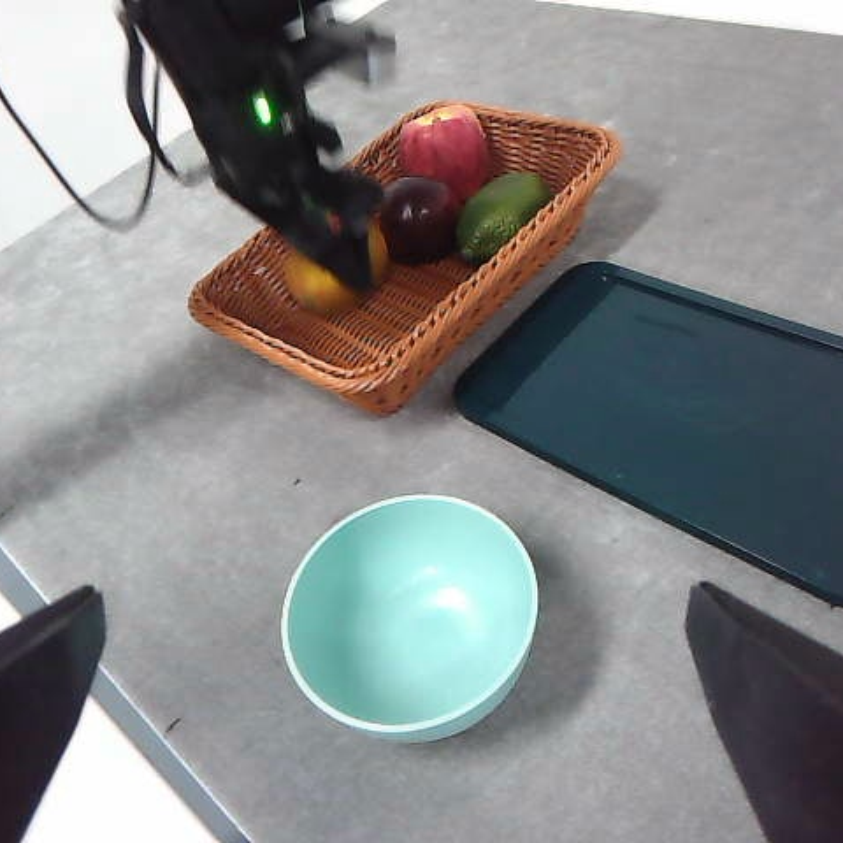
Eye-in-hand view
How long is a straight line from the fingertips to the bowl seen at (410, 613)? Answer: The bowl seen at (410, 613) is located 29.9 cm from the end effector's fingertips.
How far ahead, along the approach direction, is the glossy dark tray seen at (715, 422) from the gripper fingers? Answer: Moving straight along its axis, the tool tip reaches the level of the glossy dark tray seen at (715, 422) after 31.6 cm.
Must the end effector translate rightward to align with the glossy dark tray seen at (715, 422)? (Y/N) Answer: Y
